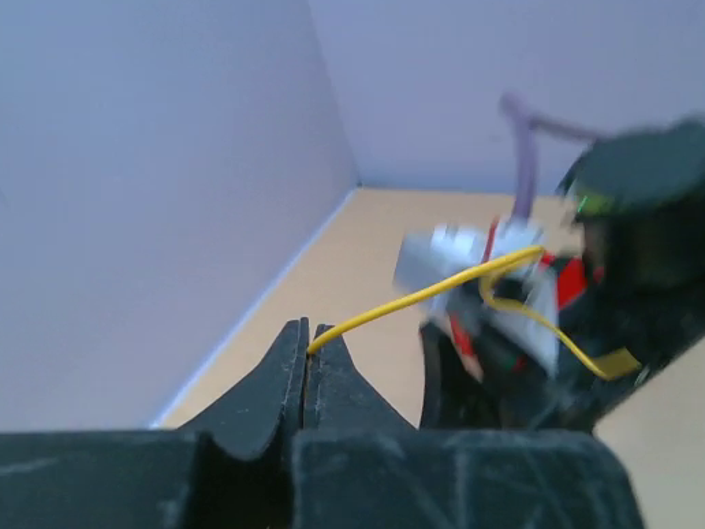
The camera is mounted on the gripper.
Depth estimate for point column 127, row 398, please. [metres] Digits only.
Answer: 0.618
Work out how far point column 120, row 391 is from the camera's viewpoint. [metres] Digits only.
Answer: 0.610
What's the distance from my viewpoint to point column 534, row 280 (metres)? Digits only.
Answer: 0.233
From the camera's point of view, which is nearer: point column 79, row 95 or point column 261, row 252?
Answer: point column 79, row 95
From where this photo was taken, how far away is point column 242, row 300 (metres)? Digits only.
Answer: 0.764
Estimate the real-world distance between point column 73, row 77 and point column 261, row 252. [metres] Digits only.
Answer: 0.347
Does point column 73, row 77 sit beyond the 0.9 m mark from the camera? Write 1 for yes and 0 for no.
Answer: 0
